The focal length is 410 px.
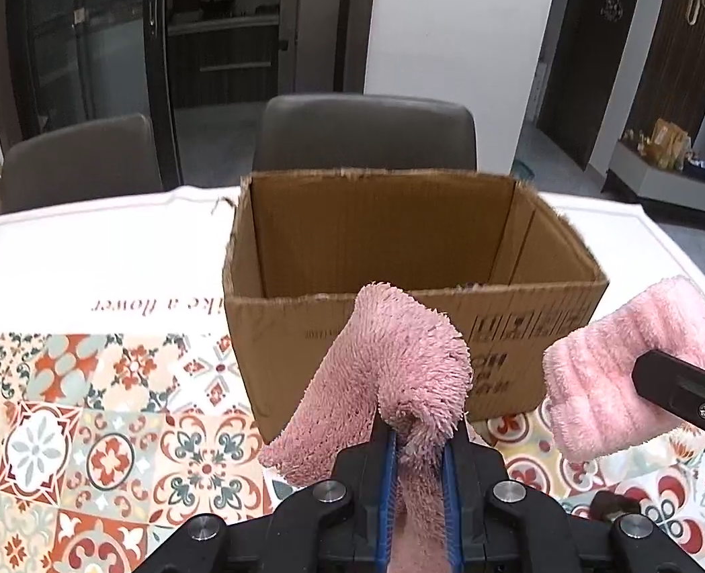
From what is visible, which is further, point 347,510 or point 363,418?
point 363,418

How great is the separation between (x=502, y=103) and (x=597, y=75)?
5.823ft

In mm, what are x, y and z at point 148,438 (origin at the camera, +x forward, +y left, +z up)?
(297, 173, -121)

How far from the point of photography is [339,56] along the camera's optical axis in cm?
124.6

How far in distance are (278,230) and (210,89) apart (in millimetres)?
3220

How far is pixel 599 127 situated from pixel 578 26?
990 millimetres

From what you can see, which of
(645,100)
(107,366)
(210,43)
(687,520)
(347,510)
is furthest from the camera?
(210,43)

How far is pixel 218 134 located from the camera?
2.66 m

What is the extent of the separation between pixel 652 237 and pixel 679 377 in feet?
2.04

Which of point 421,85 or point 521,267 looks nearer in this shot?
point 521,267

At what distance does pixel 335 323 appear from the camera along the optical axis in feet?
0.70

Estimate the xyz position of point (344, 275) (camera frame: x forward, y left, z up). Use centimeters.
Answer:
(37.4, 0.7, 1.0)

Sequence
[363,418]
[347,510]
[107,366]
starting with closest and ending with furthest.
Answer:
1. [347,510]
2. [363,418]
3. [107,366]

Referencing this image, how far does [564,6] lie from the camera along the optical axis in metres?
2.56

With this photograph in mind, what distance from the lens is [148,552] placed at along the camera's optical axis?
225 millimetres

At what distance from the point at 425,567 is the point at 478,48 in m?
1.43

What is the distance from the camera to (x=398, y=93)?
4.192 ft

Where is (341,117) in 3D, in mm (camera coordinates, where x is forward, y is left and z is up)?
(636, 25, 274)

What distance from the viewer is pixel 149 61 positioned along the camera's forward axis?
119.9cm

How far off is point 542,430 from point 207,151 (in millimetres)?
2607

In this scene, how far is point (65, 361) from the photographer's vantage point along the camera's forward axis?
349 millimetres

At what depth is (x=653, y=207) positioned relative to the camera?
79.01 inches

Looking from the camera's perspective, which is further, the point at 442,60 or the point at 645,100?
the point at 645,100
